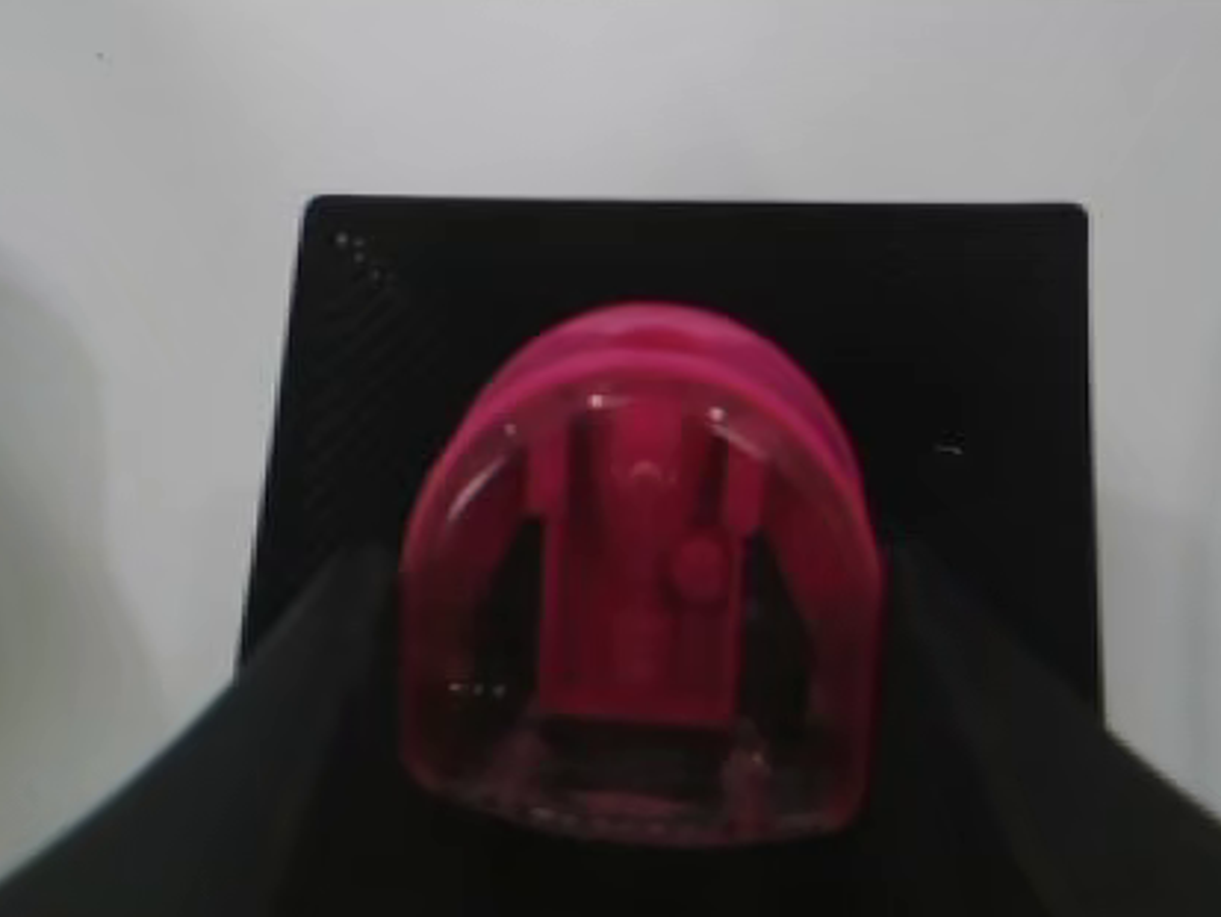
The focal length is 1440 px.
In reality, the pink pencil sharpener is 3.6 cm wide.
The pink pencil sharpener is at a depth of 10.8 cm.
